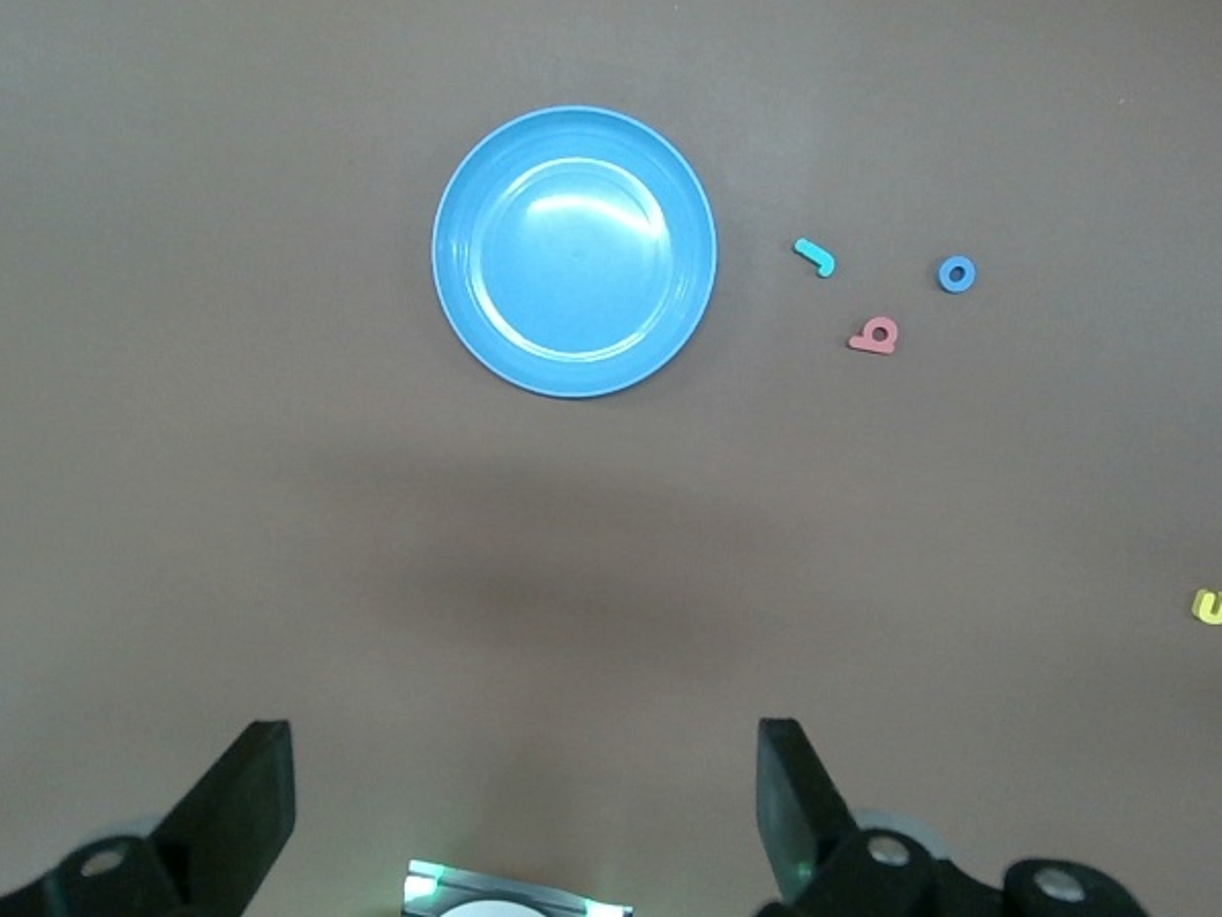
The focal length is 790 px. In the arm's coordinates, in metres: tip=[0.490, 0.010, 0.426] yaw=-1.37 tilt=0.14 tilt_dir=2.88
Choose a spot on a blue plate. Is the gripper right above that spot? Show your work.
Blue plate: pixel (574, 251)
Spot straight below the gripper: (600, 397)
Error right in the picture ≈ -0.017 m
Error up in the picture ≈ 0.107 m
Picture right, in the arm's axes = (cos(yaw), sin(yaw)) = (cos(-1.37), sin(-1.37)) = (0.199, -0.980)
Picture up, in the arm's axes = (-sin(yaw), cos(yaw)) = (0.980, 0.199)
Move = error right · picture right + error up · picture up = -0.017 · (0.199, -0.980) + 0.107 · (0.980, 0.199) = (0.101, 0.038) m
Goal = tip + move = (0.490, 0.010) + (0.101, 0.038) = (0.591, 0.048) m
Distance to move = √(0.101² + 0.038²) = 0.108 m
Lined up (within 0.02 m)? 0.108 ≥ 0.02, so no
